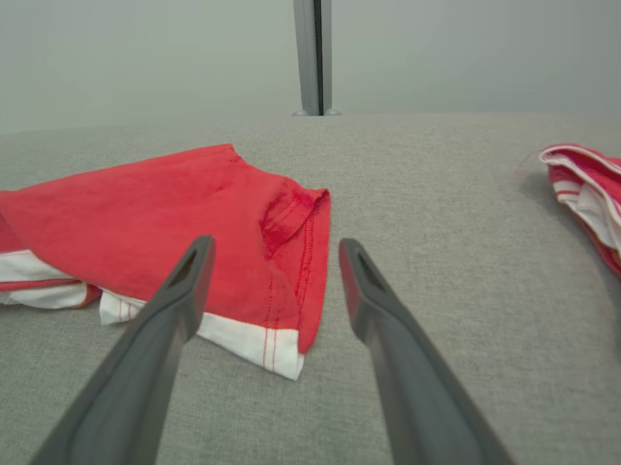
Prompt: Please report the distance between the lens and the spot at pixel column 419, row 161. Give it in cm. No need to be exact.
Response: ~29 centimetres

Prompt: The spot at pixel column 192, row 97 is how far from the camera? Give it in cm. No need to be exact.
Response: ~68 centimetres

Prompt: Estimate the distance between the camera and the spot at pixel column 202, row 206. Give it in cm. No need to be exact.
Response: ~22 centimetres

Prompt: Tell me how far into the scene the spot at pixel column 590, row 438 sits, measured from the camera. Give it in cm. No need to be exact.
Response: ~14 centimetres

